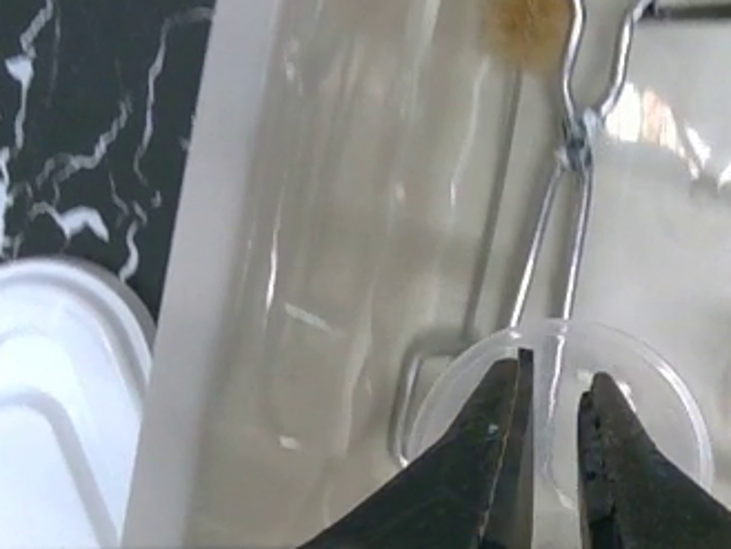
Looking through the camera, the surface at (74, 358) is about 32.4cm away.
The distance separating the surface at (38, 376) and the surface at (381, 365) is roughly 10.8cm.
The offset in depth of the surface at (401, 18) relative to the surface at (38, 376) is -6.5cm.
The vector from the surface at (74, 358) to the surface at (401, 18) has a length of 15.0cm.
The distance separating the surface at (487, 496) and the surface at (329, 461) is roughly 19.5cm.
